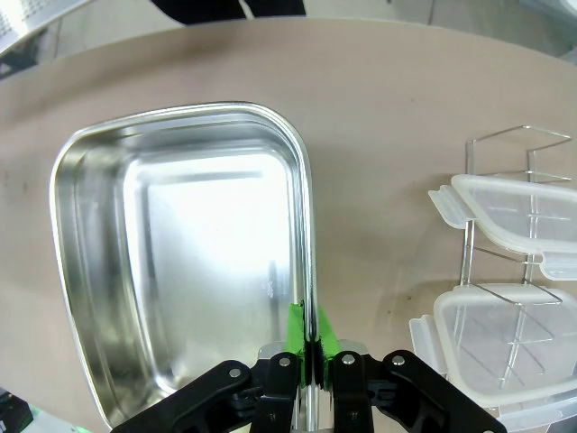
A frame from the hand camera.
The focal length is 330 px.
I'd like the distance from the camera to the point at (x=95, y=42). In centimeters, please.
125.2
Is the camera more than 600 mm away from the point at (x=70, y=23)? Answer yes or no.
Yes
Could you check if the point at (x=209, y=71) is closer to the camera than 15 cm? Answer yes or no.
No
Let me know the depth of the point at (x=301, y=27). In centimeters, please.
31.5
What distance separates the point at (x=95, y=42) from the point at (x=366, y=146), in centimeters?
163.2
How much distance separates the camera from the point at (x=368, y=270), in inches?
12.9
